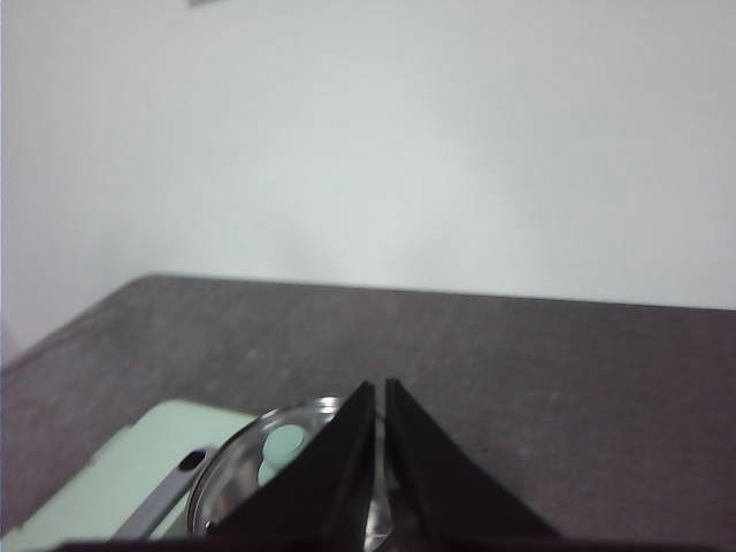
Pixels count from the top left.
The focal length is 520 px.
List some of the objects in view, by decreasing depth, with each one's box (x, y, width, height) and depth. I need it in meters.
light green cutting board: [1, 400, 254, 152], 0.476 m
metal bowl: [186, 397, 206, 155], 0.392 m

